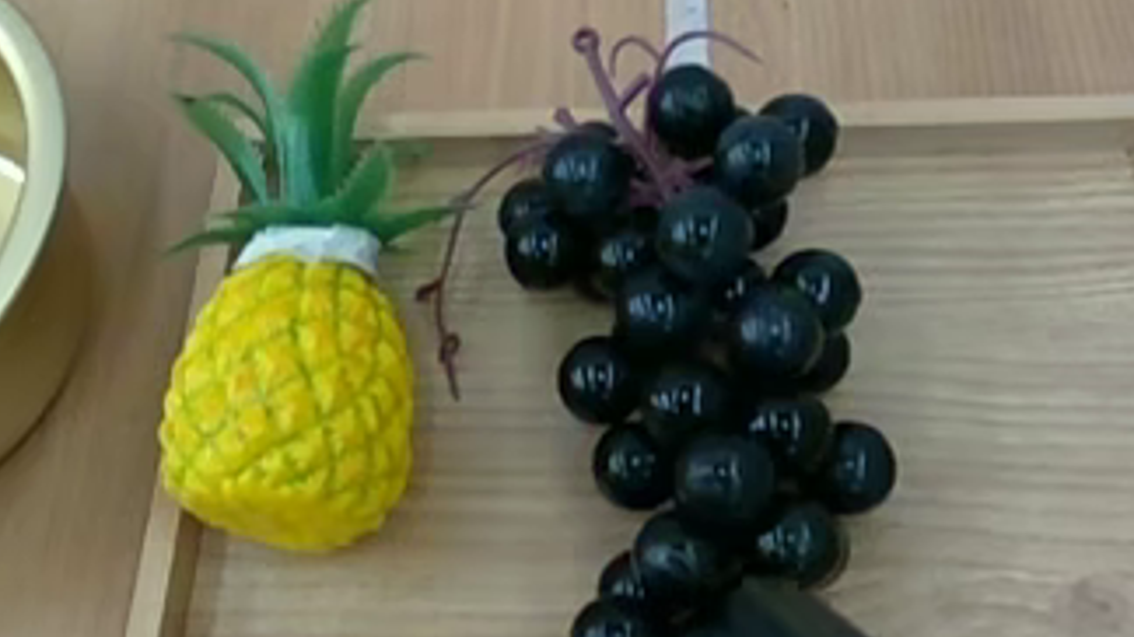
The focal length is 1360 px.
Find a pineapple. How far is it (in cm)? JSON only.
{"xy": [285, 432], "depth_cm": 29.0}
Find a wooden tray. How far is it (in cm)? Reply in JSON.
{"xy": [1086, 554], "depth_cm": 30.9}
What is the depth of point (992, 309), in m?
0.342
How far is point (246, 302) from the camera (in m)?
0.307
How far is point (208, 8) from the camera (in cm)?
44.1
